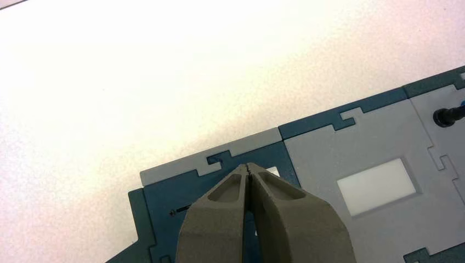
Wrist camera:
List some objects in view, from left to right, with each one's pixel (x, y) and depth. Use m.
1. dark blue interlocking board: [138, 252]; 0.149 m
2. gray interlocking board: [198, 161]; 0.160 m
3. white rectangular block: [387, 182]; 0.160 m
4. gray interlocking board: [432, 218]; 0.155 m
5. black screw: [443, 118]; 0.164 m
6. gray interlocking board: [448, 142]; 0.164 m

